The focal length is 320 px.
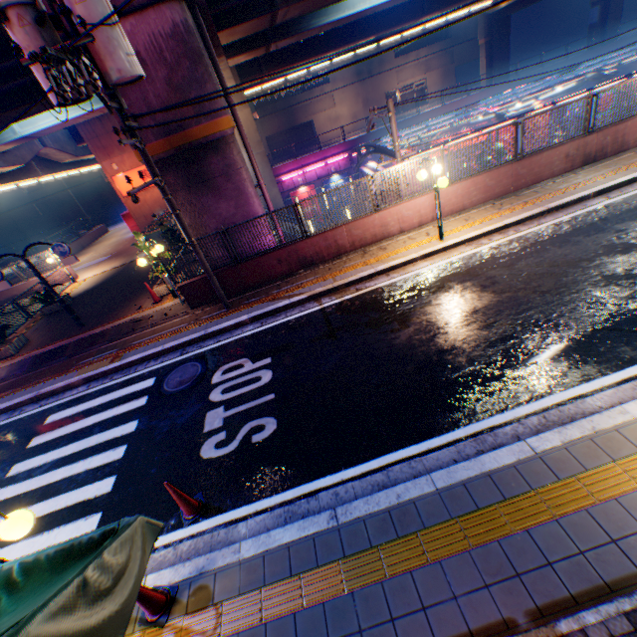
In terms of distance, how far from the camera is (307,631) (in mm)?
3420

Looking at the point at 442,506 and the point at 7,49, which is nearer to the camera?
the point at 442,506

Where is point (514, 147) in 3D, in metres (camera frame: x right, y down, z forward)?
(6.41, -5.59, 10.44)

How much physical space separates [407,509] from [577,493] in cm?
195

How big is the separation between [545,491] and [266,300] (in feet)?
27.1

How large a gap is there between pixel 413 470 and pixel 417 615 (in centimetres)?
167

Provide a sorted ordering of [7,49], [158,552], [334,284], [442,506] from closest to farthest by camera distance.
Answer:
1. [442,506]
2. [158,552]
3. [334,284]
4. [7,49]

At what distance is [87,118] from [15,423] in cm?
1736

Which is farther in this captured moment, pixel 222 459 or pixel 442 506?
pixel 222 459

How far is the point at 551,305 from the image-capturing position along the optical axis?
657 cm

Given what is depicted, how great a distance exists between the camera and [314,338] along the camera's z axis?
812cm

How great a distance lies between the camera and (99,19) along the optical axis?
616 cm

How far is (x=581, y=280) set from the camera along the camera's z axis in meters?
6.91

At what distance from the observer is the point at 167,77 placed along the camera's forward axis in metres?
9.30

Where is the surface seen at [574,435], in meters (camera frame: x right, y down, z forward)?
(3.38, 1.54, 4.20)

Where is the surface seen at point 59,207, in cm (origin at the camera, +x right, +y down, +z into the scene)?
(-3798, -1626, 4666)

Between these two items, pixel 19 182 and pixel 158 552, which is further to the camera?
pixel 19 182

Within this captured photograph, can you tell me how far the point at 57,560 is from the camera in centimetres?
194

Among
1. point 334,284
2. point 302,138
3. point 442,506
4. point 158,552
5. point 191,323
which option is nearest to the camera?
point 442,506

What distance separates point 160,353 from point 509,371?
9.19m

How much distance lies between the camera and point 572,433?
423 centimetres

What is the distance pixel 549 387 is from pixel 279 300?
7172 mm

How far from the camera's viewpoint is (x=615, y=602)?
9.63ft
